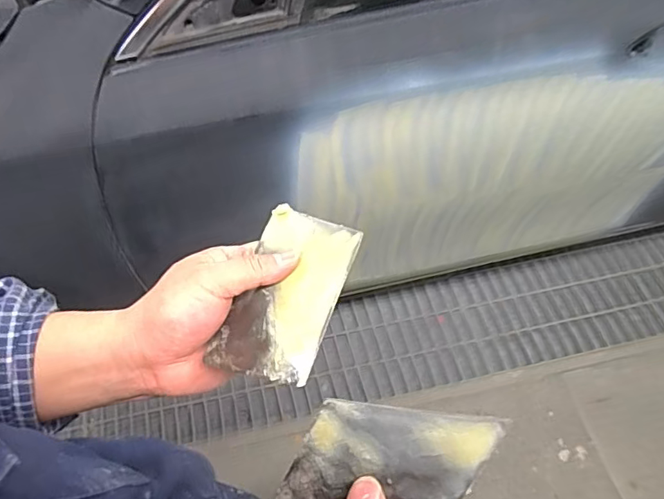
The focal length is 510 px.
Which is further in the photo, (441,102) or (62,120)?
(441,102)

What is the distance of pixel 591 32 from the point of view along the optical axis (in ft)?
2.610

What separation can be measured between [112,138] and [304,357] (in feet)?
1.810

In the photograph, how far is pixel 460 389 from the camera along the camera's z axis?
4.589ft

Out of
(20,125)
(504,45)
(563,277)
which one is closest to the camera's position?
(20,125)

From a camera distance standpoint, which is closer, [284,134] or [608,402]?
[284,134]

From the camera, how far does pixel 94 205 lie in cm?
75.7

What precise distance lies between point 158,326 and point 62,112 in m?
0.537

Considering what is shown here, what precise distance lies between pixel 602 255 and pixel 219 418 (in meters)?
1.278

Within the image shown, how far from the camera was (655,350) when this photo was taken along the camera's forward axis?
1503mm

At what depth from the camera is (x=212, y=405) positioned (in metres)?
1.380

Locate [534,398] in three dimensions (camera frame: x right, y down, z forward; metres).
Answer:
(0.538, 0.405, 1.416)

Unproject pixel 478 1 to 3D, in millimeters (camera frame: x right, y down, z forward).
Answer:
(200, -344, 756)

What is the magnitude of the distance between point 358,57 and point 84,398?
23.50 inches

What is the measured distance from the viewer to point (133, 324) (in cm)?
29.6

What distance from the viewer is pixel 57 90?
67.8 centimetres

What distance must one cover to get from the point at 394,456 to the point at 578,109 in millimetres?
813

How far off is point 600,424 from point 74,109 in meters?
1.424

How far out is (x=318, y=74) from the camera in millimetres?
740

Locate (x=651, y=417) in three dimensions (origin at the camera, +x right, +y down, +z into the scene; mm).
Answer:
(847, 453, 1432)

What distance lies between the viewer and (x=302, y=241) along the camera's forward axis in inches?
13.15

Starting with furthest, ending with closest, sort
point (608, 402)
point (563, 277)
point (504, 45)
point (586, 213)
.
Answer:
point (563, 277) → point (608, 402) → point (586, 213) → point (504, 45)
